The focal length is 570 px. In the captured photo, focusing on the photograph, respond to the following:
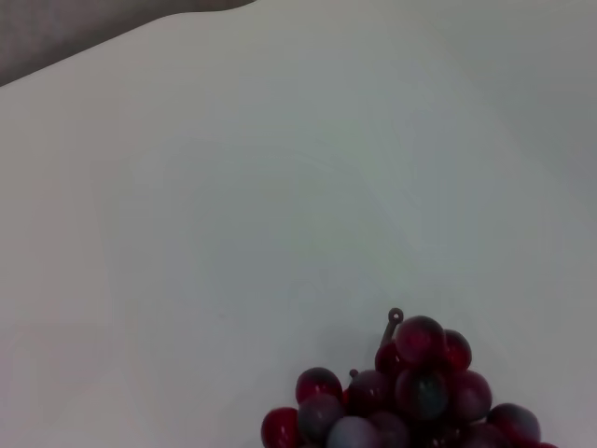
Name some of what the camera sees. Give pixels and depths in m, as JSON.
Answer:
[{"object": "grapes", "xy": [410, 397], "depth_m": 0.184}]

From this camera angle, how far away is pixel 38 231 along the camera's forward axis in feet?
0.98

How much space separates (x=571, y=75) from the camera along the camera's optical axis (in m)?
0.32

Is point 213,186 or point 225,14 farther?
point 225,14

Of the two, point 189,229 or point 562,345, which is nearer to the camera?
point 562,345

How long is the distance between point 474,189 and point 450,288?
2.24 inches

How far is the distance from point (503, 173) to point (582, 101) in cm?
6.5

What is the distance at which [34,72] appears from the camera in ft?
1.16

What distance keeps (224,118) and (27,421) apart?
181 millimetres

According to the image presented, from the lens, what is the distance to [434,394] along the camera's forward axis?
0.18 metres

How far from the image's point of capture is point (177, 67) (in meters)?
0.34

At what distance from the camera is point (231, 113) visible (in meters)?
0.33

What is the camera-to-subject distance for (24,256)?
29.3 centimetres

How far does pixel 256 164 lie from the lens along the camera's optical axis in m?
0.31

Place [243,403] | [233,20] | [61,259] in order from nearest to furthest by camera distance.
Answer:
[243,403] → [61,259] → [233,20]

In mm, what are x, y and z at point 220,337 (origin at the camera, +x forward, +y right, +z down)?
(266, -34, 52)

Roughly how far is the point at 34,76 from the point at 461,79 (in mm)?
253

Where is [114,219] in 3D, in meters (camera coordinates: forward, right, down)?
(0.299, -0.093, -0.004)
